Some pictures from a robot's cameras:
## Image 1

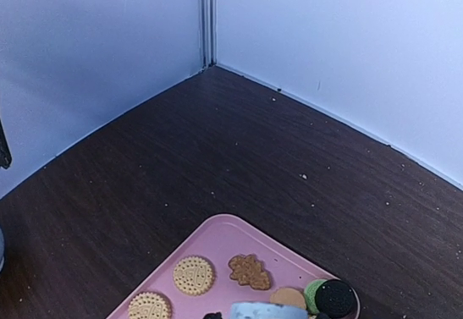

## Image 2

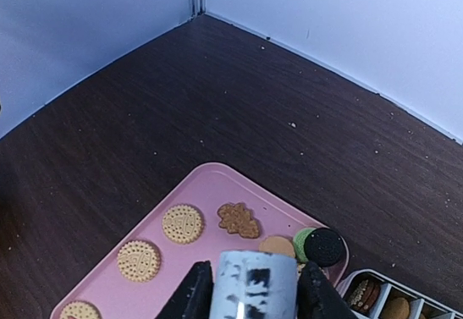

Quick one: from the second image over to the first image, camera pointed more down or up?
up
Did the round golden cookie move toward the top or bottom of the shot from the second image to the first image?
bottom
